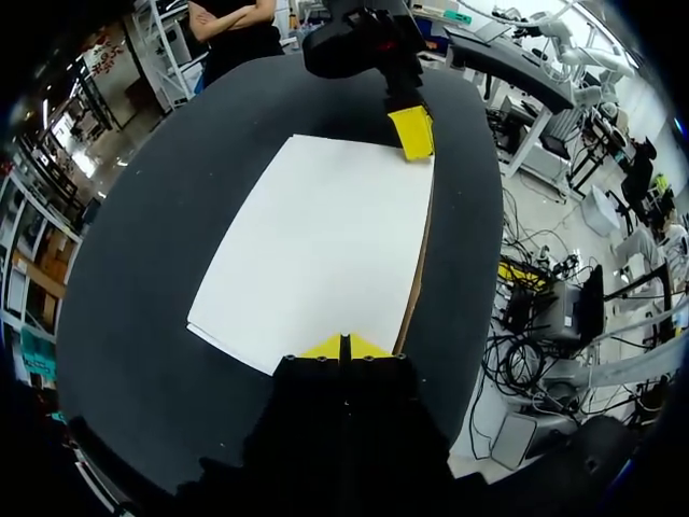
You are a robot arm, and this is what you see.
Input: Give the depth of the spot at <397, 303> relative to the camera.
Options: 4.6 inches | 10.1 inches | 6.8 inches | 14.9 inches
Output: 4.6 inches
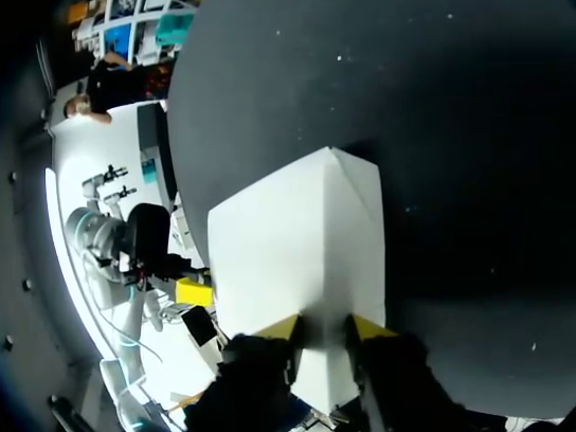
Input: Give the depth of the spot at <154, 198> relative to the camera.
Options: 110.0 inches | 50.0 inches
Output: 110.0 inches
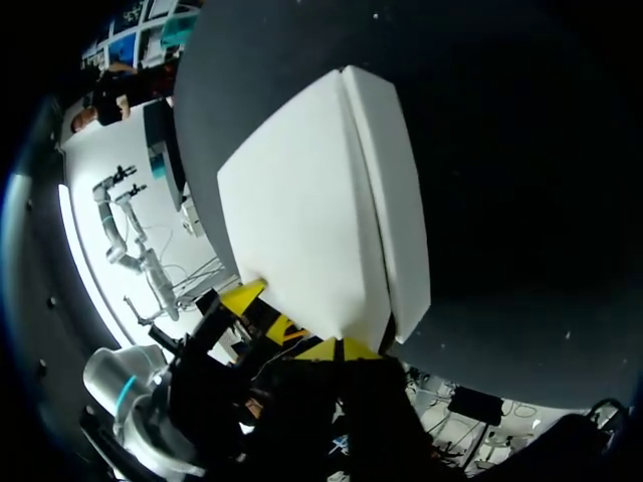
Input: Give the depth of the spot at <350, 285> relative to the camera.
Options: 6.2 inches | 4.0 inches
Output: 4.0 inches
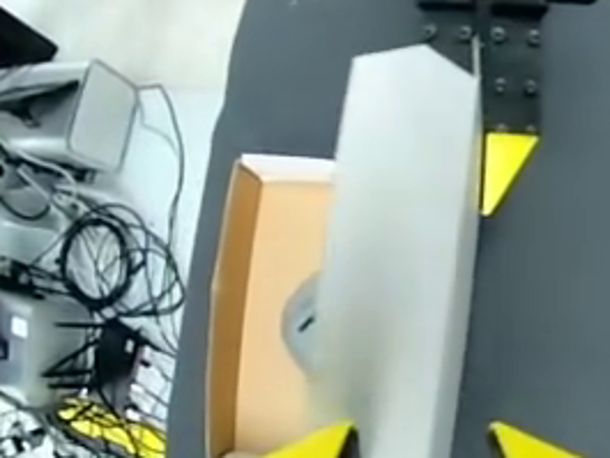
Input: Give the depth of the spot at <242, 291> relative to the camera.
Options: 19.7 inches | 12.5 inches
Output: 12.5 inches
